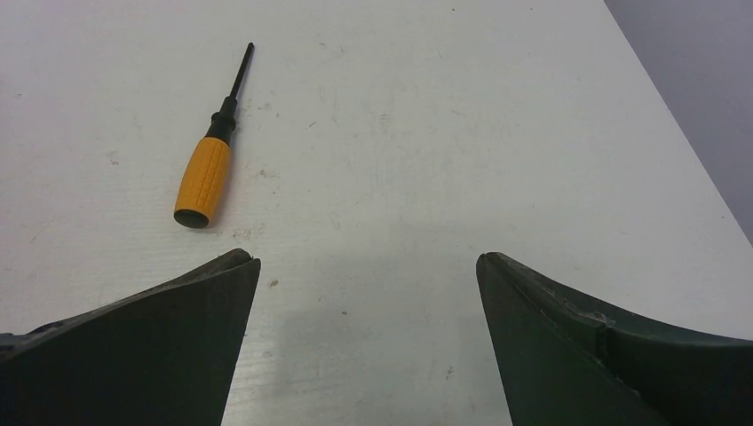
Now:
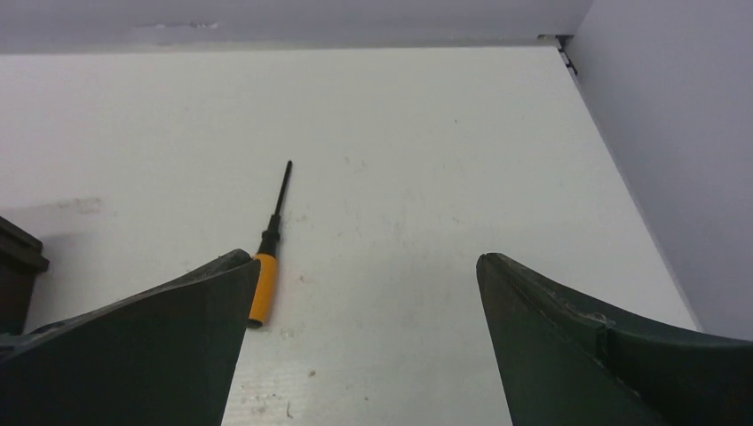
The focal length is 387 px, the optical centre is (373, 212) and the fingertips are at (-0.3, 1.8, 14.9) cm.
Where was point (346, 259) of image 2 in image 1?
[320, 152]
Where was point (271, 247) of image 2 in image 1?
[222, 132]
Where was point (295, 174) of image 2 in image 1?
[257, 57]
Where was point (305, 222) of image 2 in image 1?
[268, 110]
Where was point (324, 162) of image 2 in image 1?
[293, 45]
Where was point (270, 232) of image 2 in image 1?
[223, 115]
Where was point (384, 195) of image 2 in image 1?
[367, 83]
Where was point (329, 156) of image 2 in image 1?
[300, 39]
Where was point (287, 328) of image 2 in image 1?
[242, 229]
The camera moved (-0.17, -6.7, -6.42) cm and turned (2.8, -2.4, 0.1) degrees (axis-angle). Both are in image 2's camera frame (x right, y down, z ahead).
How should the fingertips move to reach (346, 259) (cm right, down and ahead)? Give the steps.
Match in image 1: (320, 152)
Lens distortion: small
Without the rotation = (320, 152) rotated by (-2.8, 2.4, -0.1) degrees = (337, 172)
Parallax in y = 172 - 259 = -87 px
Pixels from centre = 172 - 212 = -40 px
Depth = (focal length * move down - pixels from centre * move ahead) / parallax = (387 * (-6.7) - (-40) * (-6.42)) / (-87) = (-2592.9 - 256.8) / (-87) = -2849.7 / (-87) = 32.8 cm
Right of the camera = (x - centre x) * depth / focal length = (346 - 373) * 32.8 / 387 = -2.3 cm
Down from the camera = (y - centre y) * depth / focal length = (259 - 212) * 32.8 / 387 = 4.0 cm
Offset = (right, down, depth) - fingertips = (-2.3, 4.0, 32.8) - (-0.3, 1.8, 14.9) = (-2.0, 2.2, 17.9) cm
Between the fingers? no
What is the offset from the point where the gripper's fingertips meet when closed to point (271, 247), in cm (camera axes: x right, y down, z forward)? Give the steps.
Match in image 1: (222, 132)
Lens distortion: small
Without the rotation = (222, 132) rotated by (-2.8, 2.4, -0.1) degrees = (241, 153)
Parallax in y = 153 - 247 = -94 px
Pixels from centre = 153 - 212 = -59 px
Depth = (focal length * move down - pixels from centre * move ahead) / parallax = (387 * (-6.7) - (-59) * (-6.42)) / (-94) = (-2592.9 - 378.78) / (-94) = -2971.68 / (-94) = 31.6 cm
Right of the camera = (x - centre x) * depth / focal length = (271 - 373) * 31.6 / 387 = -8.3 cm
Down from the camera = (y - centre y) * depth / focal length = (247 - 212) * 31.6 / 387 = 2.9 cm
Offset = (right, down, depth) - fingertips = (-8.3, 2.9, 31.6) - (-0.3, 1.8, 14.9) = (-8.0, 1.1, 16.7) cm
Between the fingers? no
